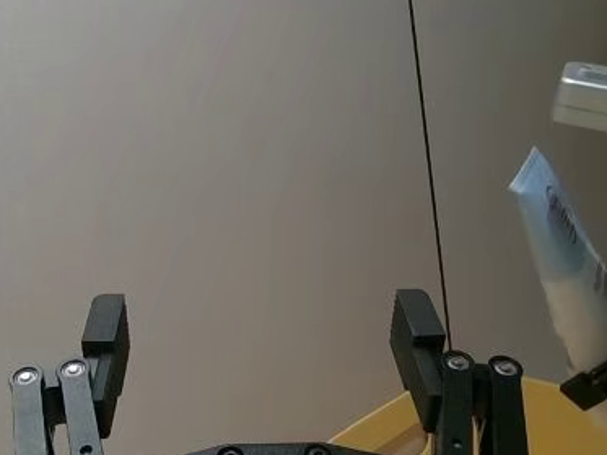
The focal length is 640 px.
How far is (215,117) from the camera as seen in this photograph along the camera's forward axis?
0.421m

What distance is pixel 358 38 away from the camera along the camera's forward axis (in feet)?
1.663

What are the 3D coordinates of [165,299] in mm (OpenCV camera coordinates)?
(-88, 46, 404)

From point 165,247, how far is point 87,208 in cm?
5.8

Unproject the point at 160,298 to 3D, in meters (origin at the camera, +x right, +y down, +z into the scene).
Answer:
(-0.091, 0.045, 0.402)

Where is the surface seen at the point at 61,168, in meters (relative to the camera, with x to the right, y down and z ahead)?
(-0.138, -0.034, 0.353)

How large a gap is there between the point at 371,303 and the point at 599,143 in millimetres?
412

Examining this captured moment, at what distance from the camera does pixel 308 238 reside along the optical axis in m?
0.484

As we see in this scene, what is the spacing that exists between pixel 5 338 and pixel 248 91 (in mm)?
222

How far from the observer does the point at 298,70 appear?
0.467m

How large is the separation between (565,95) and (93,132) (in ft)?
0.852

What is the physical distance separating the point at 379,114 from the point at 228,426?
270 mm

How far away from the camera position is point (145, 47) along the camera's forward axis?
1.257 feet

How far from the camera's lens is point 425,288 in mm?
581

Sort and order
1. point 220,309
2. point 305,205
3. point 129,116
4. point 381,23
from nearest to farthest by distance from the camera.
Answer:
point 129,116 < point 220,309 < point 305,205 < point 381,23

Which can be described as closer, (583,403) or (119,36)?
(119,36)

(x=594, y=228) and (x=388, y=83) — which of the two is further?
(x=594, y=228)

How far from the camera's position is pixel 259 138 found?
0.447 metres

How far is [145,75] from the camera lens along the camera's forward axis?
38.5cm

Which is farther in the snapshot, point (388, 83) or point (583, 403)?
point (388, 83)

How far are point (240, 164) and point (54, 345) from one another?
16.9cm

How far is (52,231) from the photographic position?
13.85 inches

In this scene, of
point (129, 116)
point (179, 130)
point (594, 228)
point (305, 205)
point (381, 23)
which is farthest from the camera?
point (594, 228)
